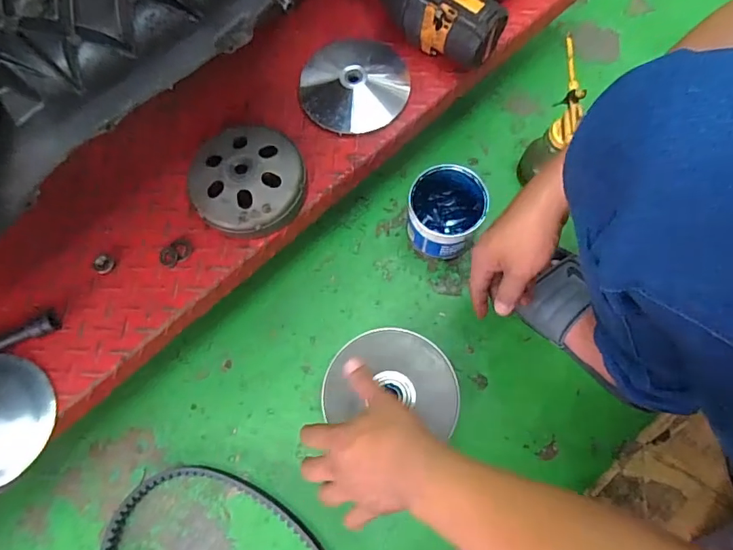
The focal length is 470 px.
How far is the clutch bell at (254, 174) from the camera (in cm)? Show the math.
Endpoints: (187, 181), (306, 181)
True size ~ 13.8 cm
Size in the image = 306 - 187 = 119 px
Distance = focal length * true size / size in the image = 470 * 13.8 / 119 = 54.5 cm
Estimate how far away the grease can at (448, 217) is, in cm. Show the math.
Endpoints: (447, 163), (447, 260)
True size ~ 13.4 cm
Size in the image = 260 - 163 = 97 px
Distance = focal length * true size / size in the image = 470 * 13.4 / 97 = 64.9 cm
